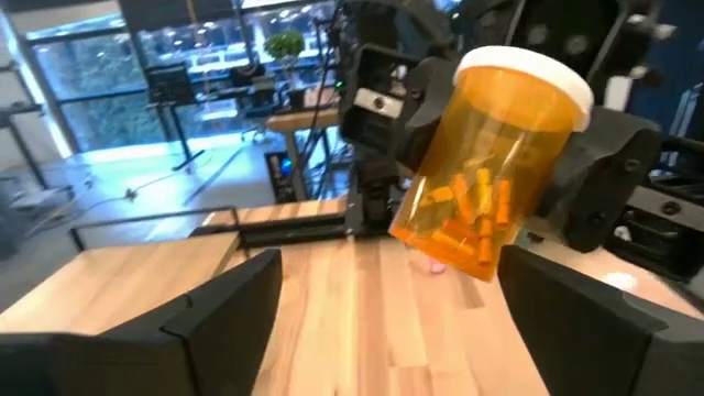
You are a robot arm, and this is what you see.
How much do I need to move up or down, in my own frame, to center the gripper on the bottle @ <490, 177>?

Roughly 1.0 inches up.

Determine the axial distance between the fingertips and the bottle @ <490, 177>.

The bottle @ <490, 177> is 0.2 inches ahead.

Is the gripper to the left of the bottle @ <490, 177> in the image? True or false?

true

